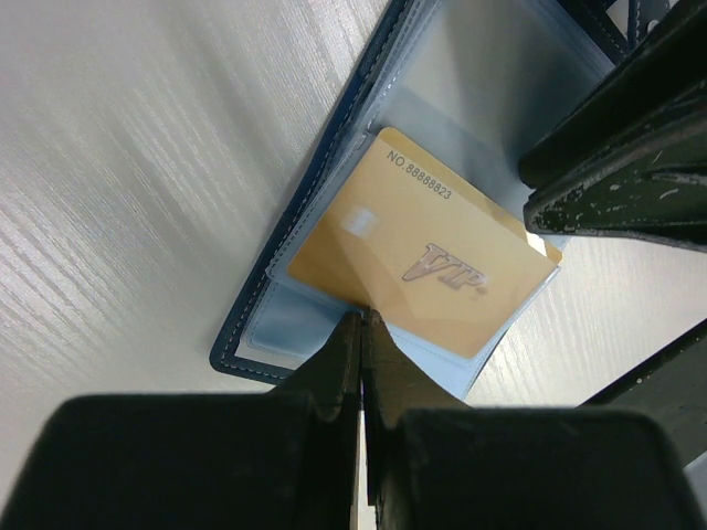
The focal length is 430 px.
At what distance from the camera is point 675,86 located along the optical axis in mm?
107

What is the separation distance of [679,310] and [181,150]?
24.8 centimetres

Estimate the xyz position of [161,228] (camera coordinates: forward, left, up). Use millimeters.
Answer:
(118, 54, 10)

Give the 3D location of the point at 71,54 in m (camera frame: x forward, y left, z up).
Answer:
(0.096, 0.065, 0.047)

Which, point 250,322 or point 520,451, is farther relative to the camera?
point 250,322

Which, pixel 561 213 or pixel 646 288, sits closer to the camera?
pixel 561 213

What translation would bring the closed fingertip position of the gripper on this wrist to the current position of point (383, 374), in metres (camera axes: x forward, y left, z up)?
(-0.061, -0.004, -0.003)

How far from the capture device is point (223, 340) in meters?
0.139

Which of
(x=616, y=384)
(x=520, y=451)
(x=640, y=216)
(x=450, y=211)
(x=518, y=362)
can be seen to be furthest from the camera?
(x=616, y=384)

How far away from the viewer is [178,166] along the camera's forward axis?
0.371 ft

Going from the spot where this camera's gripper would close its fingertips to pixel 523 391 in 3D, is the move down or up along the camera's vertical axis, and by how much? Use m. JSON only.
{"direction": "down", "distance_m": 0.041}

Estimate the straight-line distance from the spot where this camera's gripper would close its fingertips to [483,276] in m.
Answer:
0.045

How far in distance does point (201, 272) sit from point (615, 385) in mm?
225

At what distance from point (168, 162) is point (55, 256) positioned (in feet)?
0.127

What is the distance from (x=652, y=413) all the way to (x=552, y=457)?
0.933 ft

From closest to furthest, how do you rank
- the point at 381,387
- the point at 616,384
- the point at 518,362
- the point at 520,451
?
1. the point at 520,451
2. the point at 381,387
3. the point at 518,362
4. the point at 616,384

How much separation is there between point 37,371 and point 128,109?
80 millimetres

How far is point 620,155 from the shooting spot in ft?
0.327

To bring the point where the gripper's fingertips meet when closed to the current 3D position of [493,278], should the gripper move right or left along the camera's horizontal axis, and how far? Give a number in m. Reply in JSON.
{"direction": "right", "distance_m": 0.046}

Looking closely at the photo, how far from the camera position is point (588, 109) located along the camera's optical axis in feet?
0.389

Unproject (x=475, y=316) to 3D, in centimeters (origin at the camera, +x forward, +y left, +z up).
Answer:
(15.9, -4.3, -1.9)

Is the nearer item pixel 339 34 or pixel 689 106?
pixel 689 106

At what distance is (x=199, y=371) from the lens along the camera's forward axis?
141mm

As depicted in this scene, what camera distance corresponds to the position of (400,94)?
0.400 ft

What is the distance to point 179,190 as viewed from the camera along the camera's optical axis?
116 mm

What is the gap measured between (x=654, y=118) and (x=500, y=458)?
9.6 cm

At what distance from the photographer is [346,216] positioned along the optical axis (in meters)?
0.128
